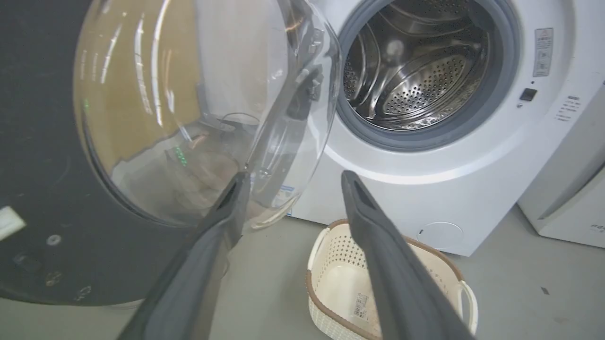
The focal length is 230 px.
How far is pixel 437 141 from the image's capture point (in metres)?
0.51

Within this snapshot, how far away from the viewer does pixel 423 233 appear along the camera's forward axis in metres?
0.64

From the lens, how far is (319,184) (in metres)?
0.63

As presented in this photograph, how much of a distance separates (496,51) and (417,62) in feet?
1.27

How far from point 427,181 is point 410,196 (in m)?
0.06

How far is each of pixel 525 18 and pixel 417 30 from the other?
0.37m

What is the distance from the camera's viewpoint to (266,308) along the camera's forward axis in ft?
1.77

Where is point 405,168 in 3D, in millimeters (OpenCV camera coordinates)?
(254, 12, 558)

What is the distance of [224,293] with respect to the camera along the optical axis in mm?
558

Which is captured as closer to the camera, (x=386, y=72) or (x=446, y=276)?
(x=446, y=276)

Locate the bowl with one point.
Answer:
[198,108]

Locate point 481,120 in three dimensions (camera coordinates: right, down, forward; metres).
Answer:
(0.370, -0.089, 0.460)

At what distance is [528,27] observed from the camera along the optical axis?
35.9 centimetres

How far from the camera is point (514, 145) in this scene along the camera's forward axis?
45.1 centimetres

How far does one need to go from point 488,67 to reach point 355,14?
278mm

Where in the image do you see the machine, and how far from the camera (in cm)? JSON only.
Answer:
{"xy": [425, 189], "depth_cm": 55.8}

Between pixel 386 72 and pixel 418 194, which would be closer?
pixel 418 194

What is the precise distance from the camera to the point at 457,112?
0.50 m

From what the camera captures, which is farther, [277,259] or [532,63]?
[277,259]
